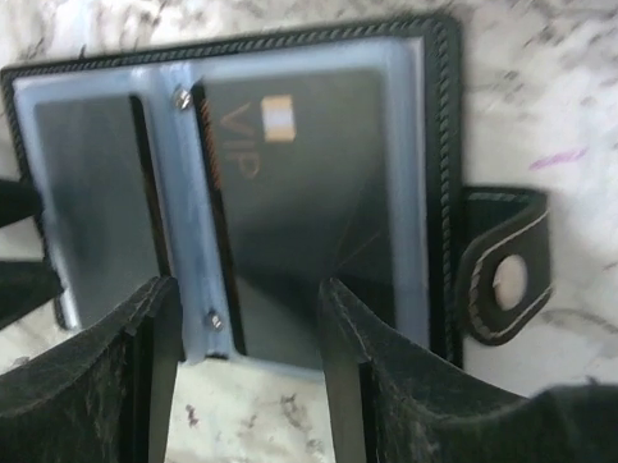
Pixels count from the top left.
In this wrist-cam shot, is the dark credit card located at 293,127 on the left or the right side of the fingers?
right

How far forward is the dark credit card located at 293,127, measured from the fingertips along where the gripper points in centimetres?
approximately 2.8 cm

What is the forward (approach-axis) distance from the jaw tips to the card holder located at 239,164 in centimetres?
approximately 3.0 cm

